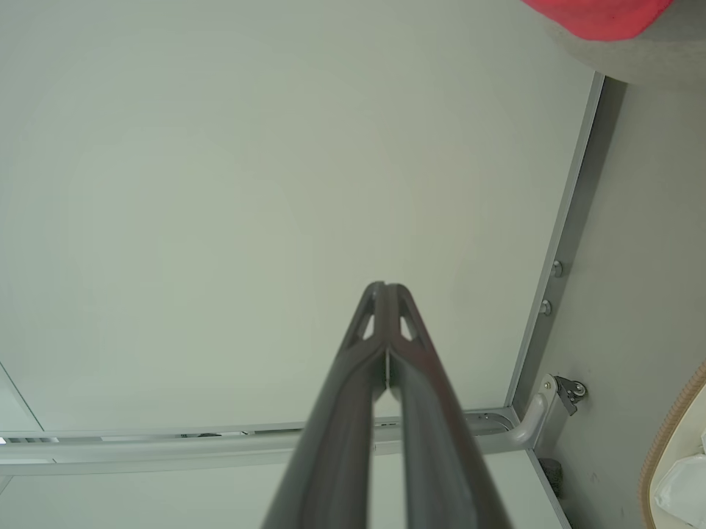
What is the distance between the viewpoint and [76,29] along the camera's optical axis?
501 millimetres

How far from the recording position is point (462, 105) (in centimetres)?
57.0

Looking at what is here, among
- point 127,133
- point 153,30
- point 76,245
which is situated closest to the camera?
point 153,30

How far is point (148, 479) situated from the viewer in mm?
801

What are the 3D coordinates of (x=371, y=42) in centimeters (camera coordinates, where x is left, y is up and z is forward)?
(-2.7, 32.6, 52.6)

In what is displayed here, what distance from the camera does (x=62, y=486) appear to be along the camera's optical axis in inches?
30.70

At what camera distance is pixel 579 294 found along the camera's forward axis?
2.390ft

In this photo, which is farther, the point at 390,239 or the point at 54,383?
the point at 54,383

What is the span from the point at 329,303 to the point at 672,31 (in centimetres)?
64.2

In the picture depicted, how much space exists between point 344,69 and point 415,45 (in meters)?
0.11

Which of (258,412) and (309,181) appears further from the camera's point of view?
(258,412)

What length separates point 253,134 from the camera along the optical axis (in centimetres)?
58.1

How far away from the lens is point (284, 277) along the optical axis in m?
0.71

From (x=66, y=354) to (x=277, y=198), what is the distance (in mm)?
566

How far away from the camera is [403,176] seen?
0.62 meters

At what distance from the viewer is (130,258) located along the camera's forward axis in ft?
2.20

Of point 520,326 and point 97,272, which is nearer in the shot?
point 97,272

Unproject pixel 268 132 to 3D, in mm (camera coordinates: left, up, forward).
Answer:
(135, 209, 581)

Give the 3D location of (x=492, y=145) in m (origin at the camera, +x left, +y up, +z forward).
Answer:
(-0.237, 0.202, 0.603)

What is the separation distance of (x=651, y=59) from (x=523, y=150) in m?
0.42

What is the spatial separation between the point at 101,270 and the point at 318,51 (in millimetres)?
540

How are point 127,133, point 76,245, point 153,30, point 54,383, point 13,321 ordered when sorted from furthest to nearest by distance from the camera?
point 54,383 > point 13,321 > point 76,245 > point 127,133 > point 153,30

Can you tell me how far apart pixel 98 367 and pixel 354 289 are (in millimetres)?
570
